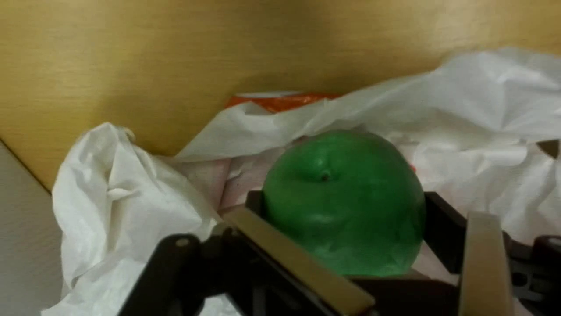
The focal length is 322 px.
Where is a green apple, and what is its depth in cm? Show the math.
Location: (342, 175)
Opposite edges: (287, 150), (418, 250)
Apparent span = sqrt((418 - 287)^2 + (250 - 150)^2) = 165 px
Real span ≈ 7.4 cm
Distance = focal length * real span / apparent span = 322 * 7.4 / 165 = 14.4 cm
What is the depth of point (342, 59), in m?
0.24
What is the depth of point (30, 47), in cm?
28.3
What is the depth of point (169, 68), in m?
0.27
